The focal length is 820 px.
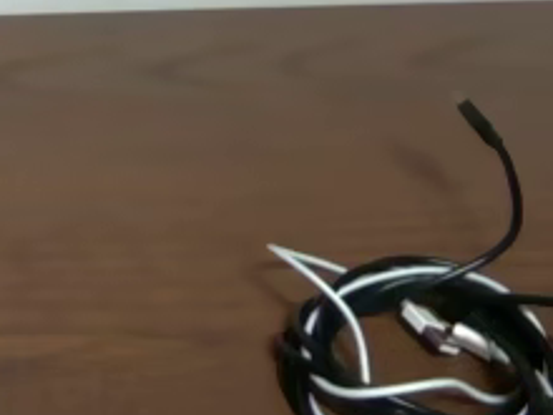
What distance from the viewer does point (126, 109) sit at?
485mm

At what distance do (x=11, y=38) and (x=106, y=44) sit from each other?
0.218ft

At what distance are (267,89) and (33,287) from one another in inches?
9.16

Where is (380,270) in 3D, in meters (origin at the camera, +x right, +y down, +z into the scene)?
(0.044, 0.027, 0.370)

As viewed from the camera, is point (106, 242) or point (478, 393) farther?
point (106, 242)

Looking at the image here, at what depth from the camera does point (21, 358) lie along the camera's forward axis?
1.040 ft

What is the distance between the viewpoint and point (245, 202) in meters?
0.425

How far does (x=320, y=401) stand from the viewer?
12.65 inches

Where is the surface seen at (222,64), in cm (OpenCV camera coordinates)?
(-3.8, -9.7, 54.9)

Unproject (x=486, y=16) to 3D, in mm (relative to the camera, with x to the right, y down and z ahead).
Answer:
(168, -156, 683)

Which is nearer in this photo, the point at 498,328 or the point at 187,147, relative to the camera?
the point at 498,328

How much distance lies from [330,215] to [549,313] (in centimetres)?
10.9

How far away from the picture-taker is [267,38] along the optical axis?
59.4 cm

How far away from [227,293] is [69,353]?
78 mm

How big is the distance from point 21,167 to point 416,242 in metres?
0.206

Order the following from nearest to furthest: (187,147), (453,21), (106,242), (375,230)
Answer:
(106,242)
(375,230)
(187,147)
(453,21)

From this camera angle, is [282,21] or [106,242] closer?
[106,242]

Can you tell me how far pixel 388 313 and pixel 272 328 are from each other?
54mm

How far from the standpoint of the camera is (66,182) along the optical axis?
416 mm

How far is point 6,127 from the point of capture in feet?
1.476

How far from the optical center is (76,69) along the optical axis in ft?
1.690

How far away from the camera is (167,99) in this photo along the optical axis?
500mm

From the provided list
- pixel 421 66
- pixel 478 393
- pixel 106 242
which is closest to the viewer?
pixel 478 393
